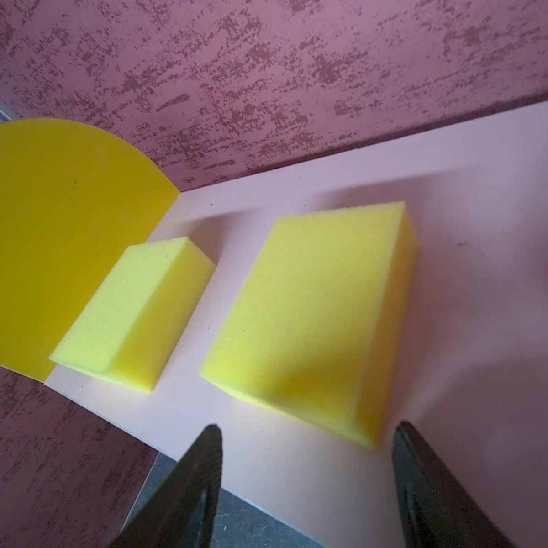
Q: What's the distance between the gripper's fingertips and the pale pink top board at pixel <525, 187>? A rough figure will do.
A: ~14 cm.
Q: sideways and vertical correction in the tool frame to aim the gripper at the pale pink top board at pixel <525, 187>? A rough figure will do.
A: 10 cm right, 6 cm up.
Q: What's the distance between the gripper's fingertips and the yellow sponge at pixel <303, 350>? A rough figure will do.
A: ~3 cm.
